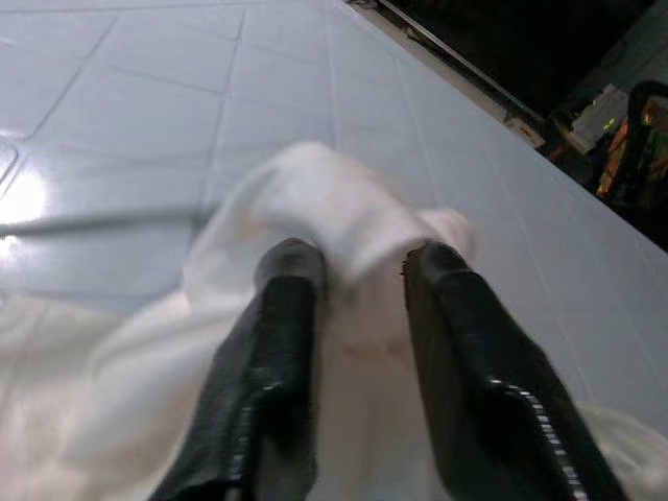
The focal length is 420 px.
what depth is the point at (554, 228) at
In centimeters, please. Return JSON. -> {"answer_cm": 52.8}
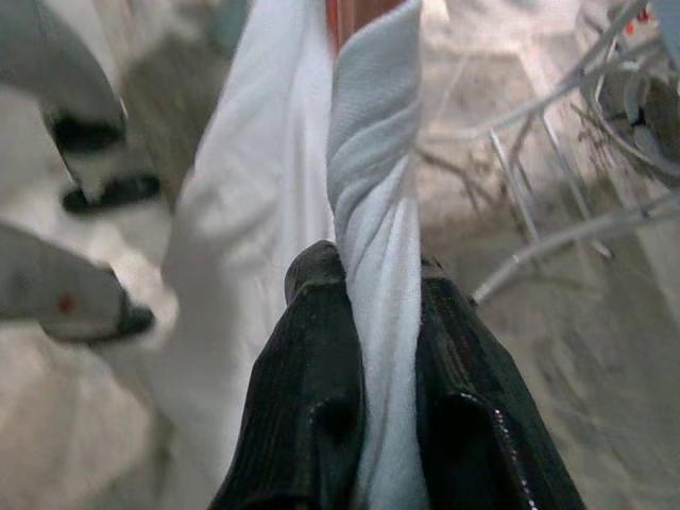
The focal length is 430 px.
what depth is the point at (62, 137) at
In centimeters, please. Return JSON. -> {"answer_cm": 50.1}
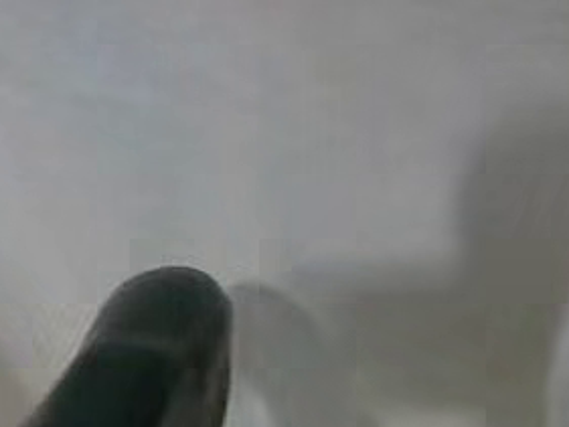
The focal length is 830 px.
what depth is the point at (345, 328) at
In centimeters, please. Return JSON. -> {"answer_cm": 11.8}
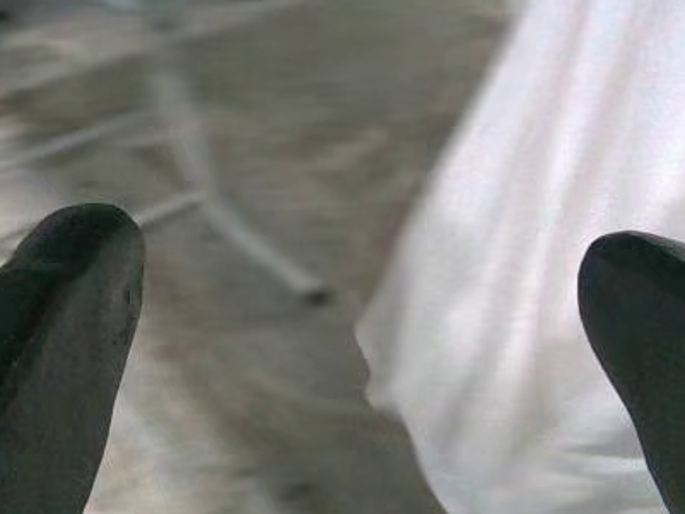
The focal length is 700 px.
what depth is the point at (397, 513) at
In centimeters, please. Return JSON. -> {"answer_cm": 86.9}
